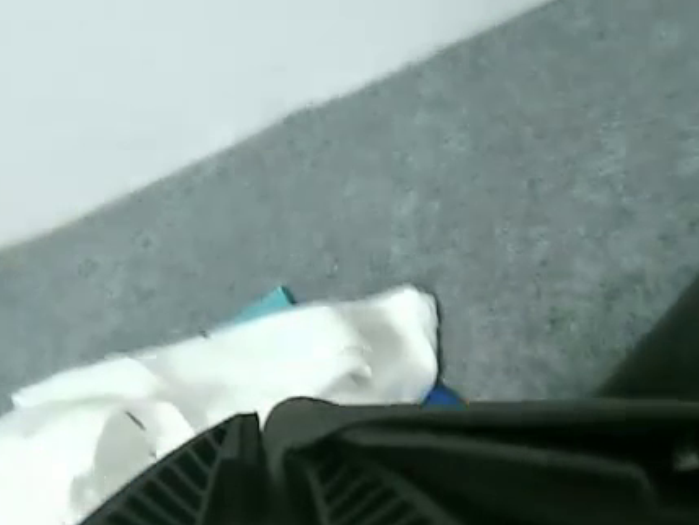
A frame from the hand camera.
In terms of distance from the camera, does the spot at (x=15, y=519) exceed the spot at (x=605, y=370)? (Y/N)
N
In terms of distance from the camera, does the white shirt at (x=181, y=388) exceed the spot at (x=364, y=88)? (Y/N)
N
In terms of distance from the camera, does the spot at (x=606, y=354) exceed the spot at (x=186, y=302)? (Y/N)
N
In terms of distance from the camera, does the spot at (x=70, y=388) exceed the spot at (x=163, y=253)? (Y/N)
N
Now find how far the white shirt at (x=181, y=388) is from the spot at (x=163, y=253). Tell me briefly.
Just about 7.5 inches.
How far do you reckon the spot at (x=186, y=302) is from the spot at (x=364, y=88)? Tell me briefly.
7.5 inches or so.
